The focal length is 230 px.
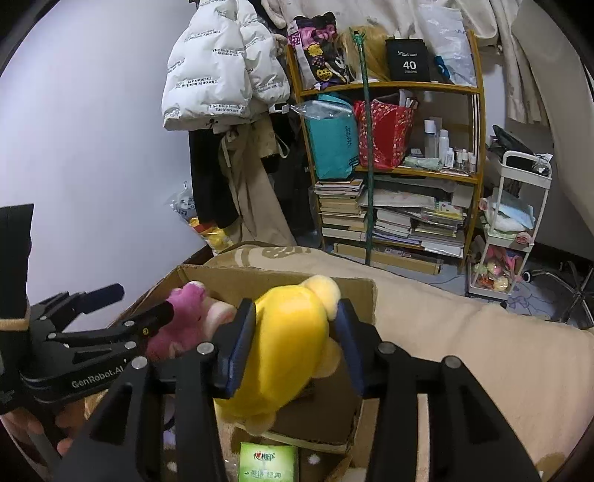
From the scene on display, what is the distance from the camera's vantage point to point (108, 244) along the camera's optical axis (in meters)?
0.801

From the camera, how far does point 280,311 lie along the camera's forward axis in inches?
4.17

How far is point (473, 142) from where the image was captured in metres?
0.647

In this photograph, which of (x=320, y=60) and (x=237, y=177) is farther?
(x=237, y=177)

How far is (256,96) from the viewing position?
0.682 m

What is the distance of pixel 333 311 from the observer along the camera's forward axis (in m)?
0.113

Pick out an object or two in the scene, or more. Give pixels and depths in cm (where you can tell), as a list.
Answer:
- green packet [268,461]
- yellow plush toy [290,345]: 9.6 cm

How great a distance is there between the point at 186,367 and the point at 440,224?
95.4 cm

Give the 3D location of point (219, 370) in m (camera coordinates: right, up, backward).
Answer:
(-0.026, -0.043, -0.067)

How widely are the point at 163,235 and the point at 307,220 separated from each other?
737 mm

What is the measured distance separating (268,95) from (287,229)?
0.596 m

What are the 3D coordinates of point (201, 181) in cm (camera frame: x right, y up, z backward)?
(-39.5, 26.9, -87.4)

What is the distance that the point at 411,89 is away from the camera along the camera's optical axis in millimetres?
582

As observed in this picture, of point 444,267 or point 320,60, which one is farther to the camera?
point 444,267

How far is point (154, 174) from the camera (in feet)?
2.976

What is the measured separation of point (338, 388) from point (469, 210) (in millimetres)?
869

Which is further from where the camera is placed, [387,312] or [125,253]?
[125,253]

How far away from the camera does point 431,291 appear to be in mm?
315
